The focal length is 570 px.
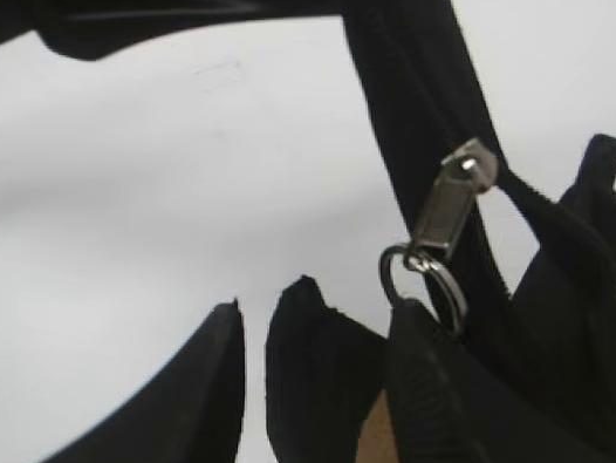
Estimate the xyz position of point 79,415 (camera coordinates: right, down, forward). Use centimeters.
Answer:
(-12.2, 9.8, 31.4)

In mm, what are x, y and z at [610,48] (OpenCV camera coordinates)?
(210, -127, 397)

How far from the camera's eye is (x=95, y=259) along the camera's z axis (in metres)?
0.372

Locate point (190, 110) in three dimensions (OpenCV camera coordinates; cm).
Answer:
(-8.9, -9.1, 43.6)

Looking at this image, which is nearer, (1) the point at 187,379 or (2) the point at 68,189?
(1) the point at 187,379

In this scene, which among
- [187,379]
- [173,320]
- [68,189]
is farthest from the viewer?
[68,189]

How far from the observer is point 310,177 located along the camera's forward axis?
37.8 cm

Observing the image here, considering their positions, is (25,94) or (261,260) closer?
(261,260)

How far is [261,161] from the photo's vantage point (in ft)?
1.294

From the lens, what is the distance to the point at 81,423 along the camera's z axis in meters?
0.311

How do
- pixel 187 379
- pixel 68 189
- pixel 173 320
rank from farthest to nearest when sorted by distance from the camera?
pixel 68 189, pixel 173 320, pixel 187 379

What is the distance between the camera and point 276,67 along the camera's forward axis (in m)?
0.447

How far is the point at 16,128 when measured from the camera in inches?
18.09

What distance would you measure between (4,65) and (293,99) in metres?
0.273

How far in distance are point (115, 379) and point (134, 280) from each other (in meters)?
0.062

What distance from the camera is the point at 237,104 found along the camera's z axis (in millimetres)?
431

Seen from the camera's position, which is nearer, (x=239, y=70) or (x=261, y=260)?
(x=261, y=260)

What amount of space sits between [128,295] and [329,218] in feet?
0.429

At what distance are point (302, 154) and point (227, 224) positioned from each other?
0.071 m

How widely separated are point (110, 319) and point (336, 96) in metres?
0.216

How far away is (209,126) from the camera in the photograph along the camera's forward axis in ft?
1.389

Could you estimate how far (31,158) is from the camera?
0.436 m

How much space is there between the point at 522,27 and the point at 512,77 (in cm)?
5.4
